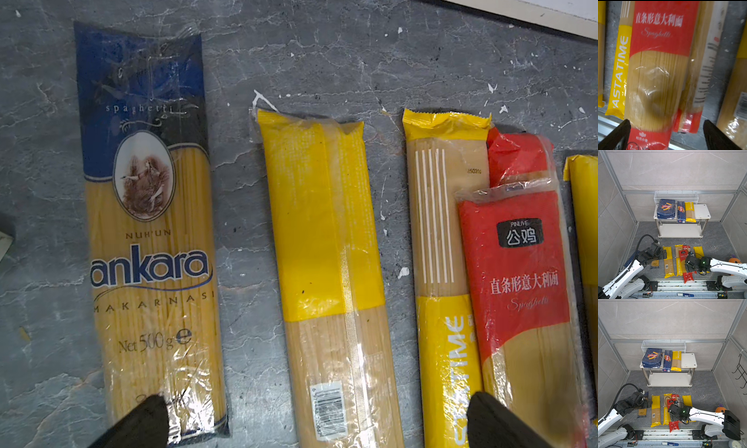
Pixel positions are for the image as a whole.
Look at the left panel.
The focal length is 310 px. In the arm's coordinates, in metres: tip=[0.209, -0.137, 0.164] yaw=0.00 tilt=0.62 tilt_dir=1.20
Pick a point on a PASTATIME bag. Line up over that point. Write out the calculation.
PASTATIME bag: pixel (441, 246)
Where the gripper would land: (267, 332)
Error right in the picture ≈ 0.144 m
Error up in the picture ≈ 0.065 m
Picture right, in the arm's axes = (cos(yaw), sin(yaw)) = (cos(0.00), sin(0.00)) = (1.000, 0.000)
Picture up, in the arm's axes = (-sin(yaw), cos(yaw)) = (0.000, 1.000)
Move = error right * picture right + error up * picture up = 0.144 * (1.000, 0.000) + 0.065 * (0.000, 1.000) = (0.144, 0.065) m
Goal = tip + move = (0.209, -0.137) + (0.144, 0.065) = (0.353, -0.072) m
Distance to move = sqrt(0.144^2 + 0.065^2) = 0.158 m
Lined up before moving (within 0.02 m)? 0.158 >= 0.02, so no
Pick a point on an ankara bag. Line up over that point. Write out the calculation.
Ankara bag: pixel (152, 265)
Where the gripper would land: (267, 332)
Error right in the picture ≈ -0.078 m
Error up in the picture ≈ 0.049 m
Picture right, in the arm's axes = (cos(yaw), sin(yaw)) = (cos(0.00), sin(0.00)) = (1.000, 0.000)
Picture up, in the arm's axes = (-sin(yaw), cos(yaw)) = (0.000, 1.000)
Move = error right * picture right + error up * picture up = -0.078 * (1.000, 0.000) + 0.049 * (0.000, 1.000) = (-0.078, 0.049) m
Goal = tip + move = (0.209, -0.137) + (-0.078, 0.049) = (0.131, -0.088) m
Distance to move = sqrt((-0.078)^2 + 0.049^2) = 0.092 m
Lined up before moving (within 0.02 m)? 0.092 >= 0.02, so no
